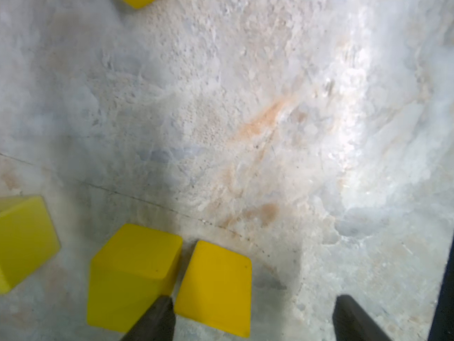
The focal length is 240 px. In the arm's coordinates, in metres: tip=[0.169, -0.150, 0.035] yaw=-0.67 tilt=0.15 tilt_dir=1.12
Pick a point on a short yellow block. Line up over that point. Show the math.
Short yellow block: at (135, 264)
Going straight down, the gripper lands at: (256, 256)
Gap right in the image ≈ -0.049 m
Gap up in the image ≈ 0.014 m (as if seen from straight overhead; perspective puts the point's pixel below the landing spot)
Image right, in the arm's axes = (cos(yaw), sin(yaw)) = (cos(-0.67), sin(-0.67)) = (0.784, -0.621)
Image up, in the arm's axes = (-sin(yaw), cos(yaw)) = (0.621, 0.784)
Move = gap right · image right + gap up · image up = -0.049 · (0.784, -0.621) + 0.014 · (0.621, 0.784) = (-0.030, 0.041) m
Target = tip + move = (0.169, -0.150) + (-0.030, 0.041) = (0.139, -0.109) m
Length of the move = √((-0.030)² + 0.041²) = 0.051 m
Lined up before the move (within 0.02 m)? 0.051 ≥ 0.02, so no
